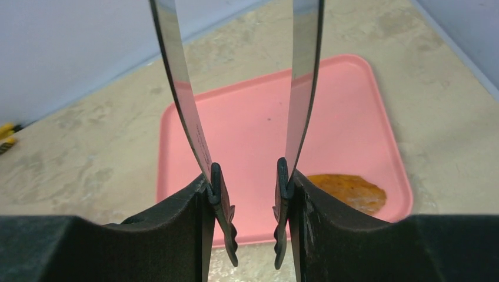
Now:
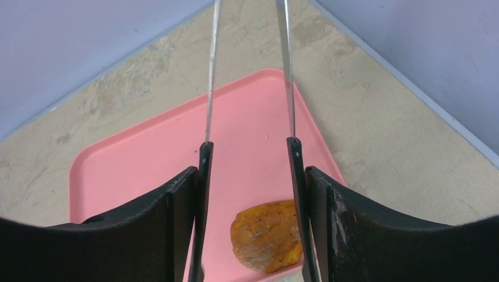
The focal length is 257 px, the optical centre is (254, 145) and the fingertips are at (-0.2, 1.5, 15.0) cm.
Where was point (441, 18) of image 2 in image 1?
out of view
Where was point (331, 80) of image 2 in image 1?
[409, 73]
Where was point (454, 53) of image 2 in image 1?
out of view
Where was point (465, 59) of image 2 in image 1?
out of view
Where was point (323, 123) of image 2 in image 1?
[393, 113]
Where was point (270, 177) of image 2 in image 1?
[334, 154]
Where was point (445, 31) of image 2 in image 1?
out of view
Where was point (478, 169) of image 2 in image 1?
out of view
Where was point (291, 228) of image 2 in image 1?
[347, 198]
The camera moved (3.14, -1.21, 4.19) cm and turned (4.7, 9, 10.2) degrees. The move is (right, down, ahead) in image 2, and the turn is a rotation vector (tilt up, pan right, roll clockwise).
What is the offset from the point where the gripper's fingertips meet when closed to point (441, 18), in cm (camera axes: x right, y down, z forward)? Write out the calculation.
Same point in image 1: out of view, so can't triangulate
Estimated depth ~ 24.5 cm
Right of the camera ~ 18.1 cm
Down from the camera ~ -12.3 cm
From the fingertips = (right, down, depth) - fingertips = (18.1, -12.3, 24.5) - (-0.2, 1.5, 15.0) = (18.3, -13.8, 9.5) cm
Between the fingers? no
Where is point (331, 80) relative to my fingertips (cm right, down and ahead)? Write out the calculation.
Same point in image 1: (409, 73)
Lens distortion: small, but there's too little parallax to triangulate reliably
Estimated depth ~ 30.0 cm
Right of the camera ~ 9.1 cm
Down from the camera ~ -7.7 cm
From the fingertips = (right, down, depth) - fingertips = (9.1, -7.7, 30.0) - (-0.2, 1.5, 15.0) = (9.3, -9.2, 15.0) cm
Between the fingers? no
